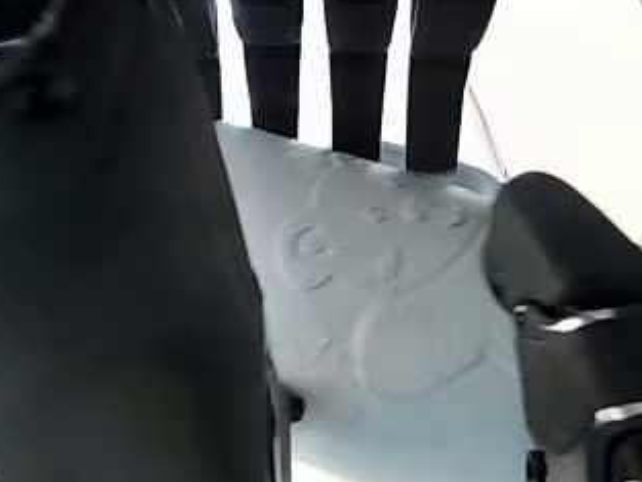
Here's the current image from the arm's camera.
Determine whether the spot at (392, 380) is positioned at a distance of less than 21 centimeters from the camera. (Y/N) Answer: Y
I'd like to know the distance between the spot at (470, 351) and the spot at (392, 380). Measure in cm. Use a full sentence. Answer: Measured point to point, the spot at (470, 351) and the spot at (392, 380) are 1.4 centimeters apart.
Is the spot at (236, 405) nearer to the point the photo was taken from than the spot at (405, 247)? (Y/N) Answer: Y
How far is the spot at (589, 214) from where the picture was taken (cm)? Use a full sentence. Answer: The camera sees the spot at (589, 214) at a depth of 9.6 centimeters.
is the spot at (546, 454) nearer to camera compared to the spot at (376, 327)
(Y/N) Answer: Y
What depth would a depth sensor at the camera report for the spot at (470, 351) (cm)? Use a full sentence. Answer: From the lens, the spot at (470, 351) is about 10.5 centimeters away.
distance the spot at (405, 247) and the spot at (546, 454)
Measure in cm. Use a full sentence. Answer: Taking depth into account, the spot at (405, 247) and the spot at (546, 454) are 4.1 centimeters apart.
